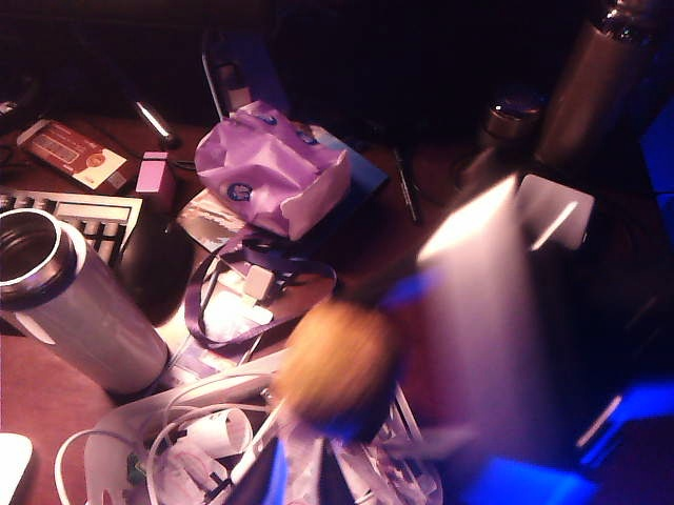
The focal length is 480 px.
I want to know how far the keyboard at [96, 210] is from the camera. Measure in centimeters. 49.2 cm
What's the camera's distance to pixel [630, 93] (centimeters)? 47.4 cm
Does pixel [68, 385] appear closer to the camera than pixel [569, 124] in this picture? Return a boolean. true
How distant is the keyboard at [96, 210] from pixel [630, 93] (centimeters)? 54.8 cm
